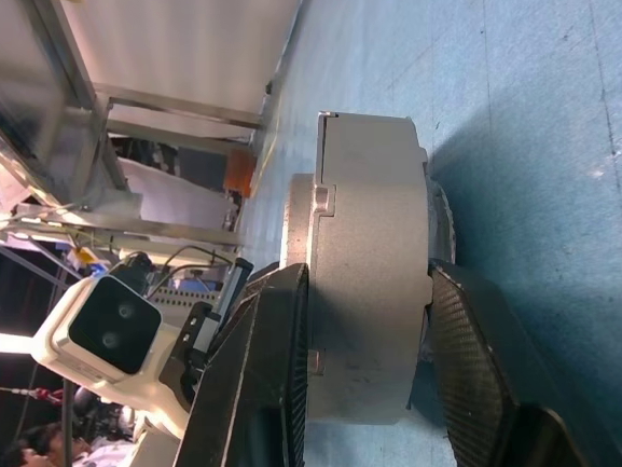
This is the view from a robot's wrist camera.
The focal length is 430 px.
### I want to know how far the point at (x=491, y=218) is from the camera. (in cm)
12.2 cm

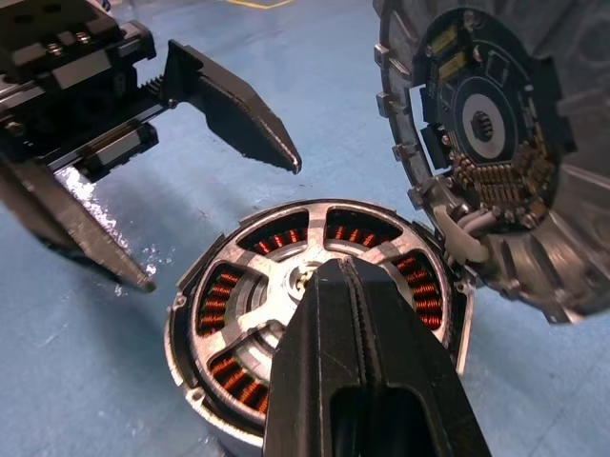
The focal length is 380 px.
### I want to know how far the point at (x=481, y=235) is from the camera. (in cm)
10.2 cm

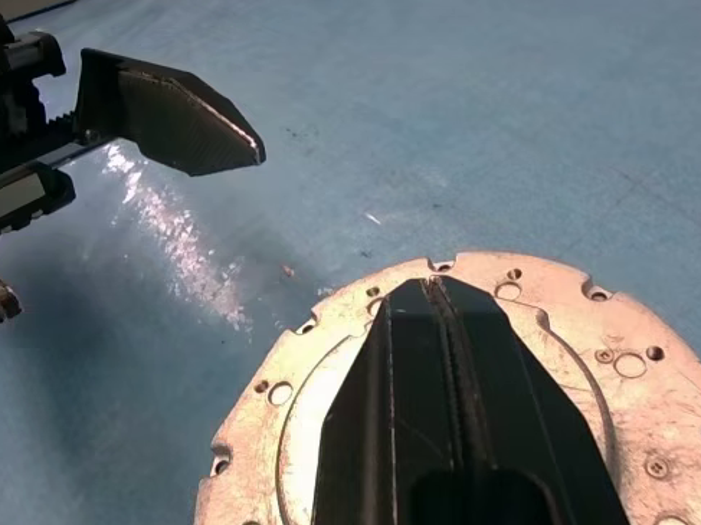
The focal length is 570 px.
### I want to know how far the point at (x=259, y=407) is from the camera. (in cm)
11.9 cm

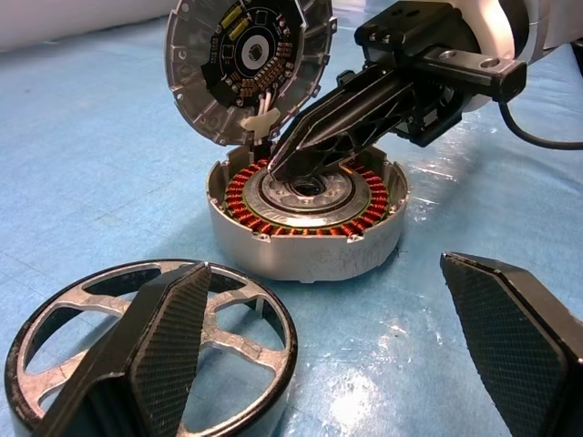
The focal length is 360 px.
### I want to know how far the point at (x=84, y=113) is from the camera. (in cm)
29.2 cm

